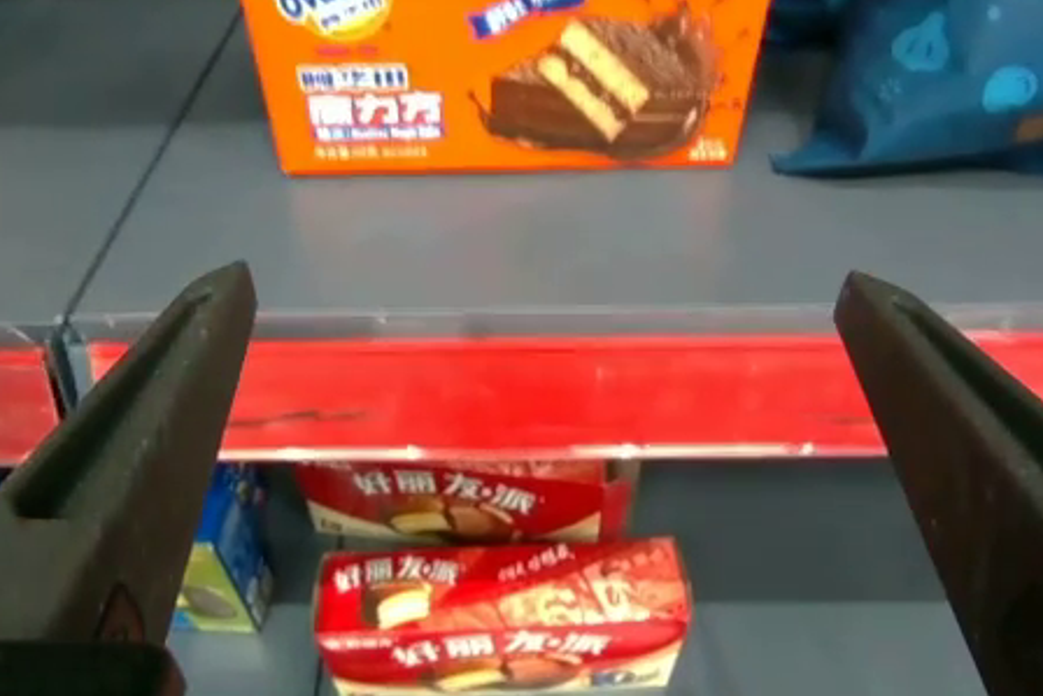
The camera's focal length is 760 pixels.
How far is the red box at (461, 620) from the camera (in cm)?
49.2
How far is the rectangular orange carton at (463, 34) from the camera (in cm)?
26.3
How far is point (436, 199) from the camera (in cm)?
29.0
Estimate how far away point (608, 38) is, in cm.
26.6
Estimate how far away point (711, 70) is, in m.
0.273
